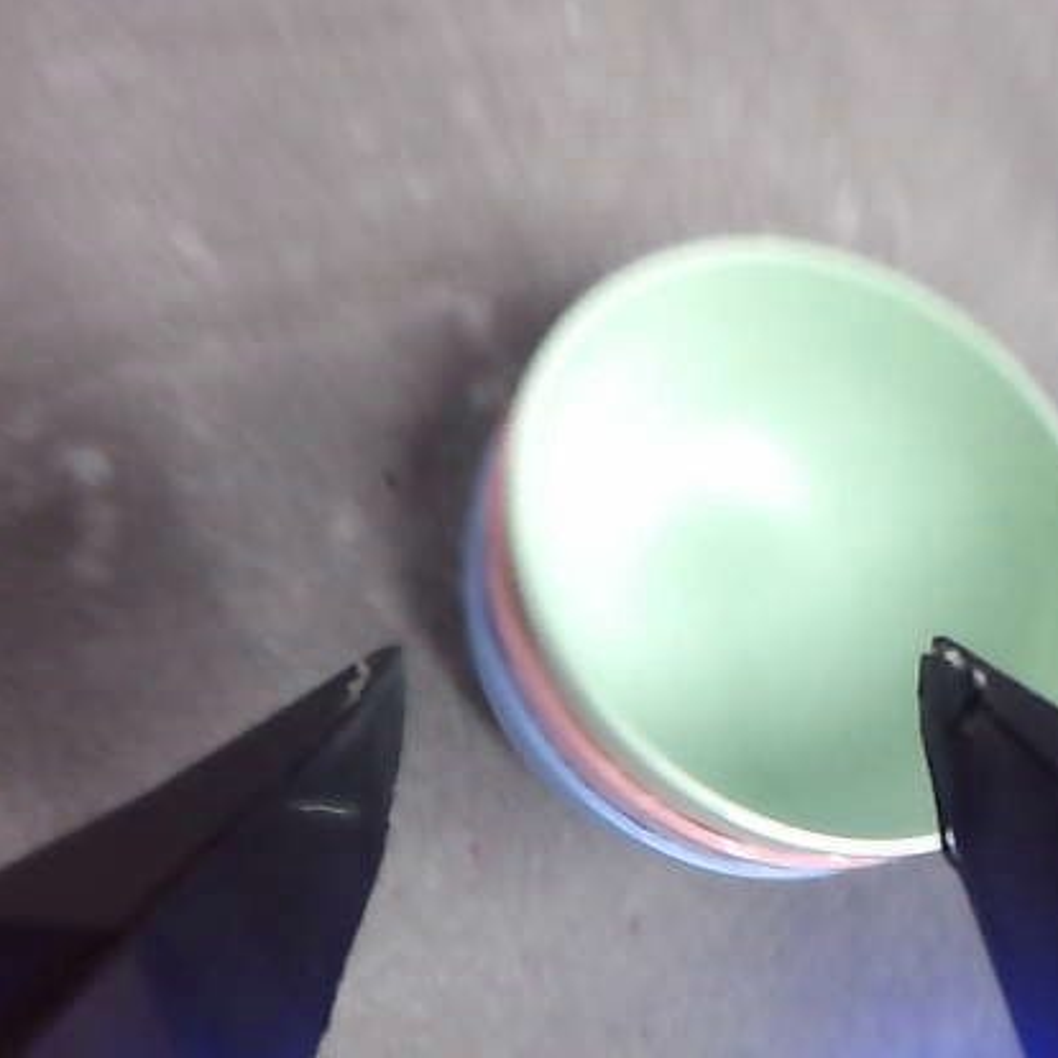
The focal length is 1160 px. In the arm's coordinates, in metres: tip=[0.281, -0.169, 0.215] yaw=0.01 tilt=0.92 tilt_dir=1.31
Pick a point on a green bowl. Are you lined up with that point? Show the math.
Green bowl: pixel (785, 471)
Where the gripper would land if lowered vertically: (405, 921)
Error right in the image ≈ 0.090 m
Error up in the image ≈ 0.119 m
Image right, in the arm's axes = (cos(yaw), sin(yaw)) = (cos(0.01), sin(0.01)) = (1.000, 0.010)
Image up, in the arm's axes = (-sin(yaw), cos(yaw)) = (-0.010, 1.000)
Move = error right × image right + error up × image up = 0.090 × (1.000, 0.010) + 0.119 × (-0.010, 1.000) = (0.089, 0.120) m
New position = tip + move = (0.281, -0.169) + (0.089, 0.120) = (0.370, -0.049) m
Length of the move = √(0.089² + 0.120²) = 0.149 m
Lined up (within 0.02 m)? 0.149 ≥ 0.02, so no
